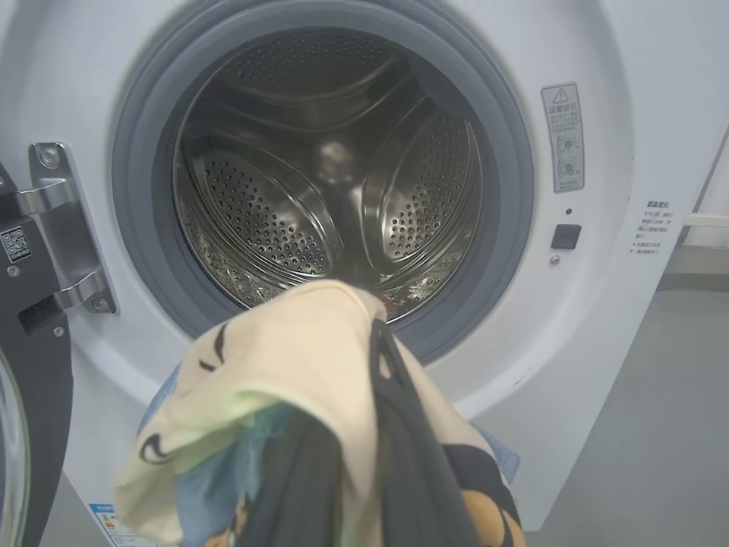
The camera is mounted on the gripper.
| the point at (x=518, y=191) depth estimate | 0.285 metres |
| 3D distance between the point at (x=506, y=141) and the point at (x=518, y=191) | 0.041 metres |
| measured distance the point at (x=548, y=174) to the point at (x=148, y=245) | 0.314 metres |
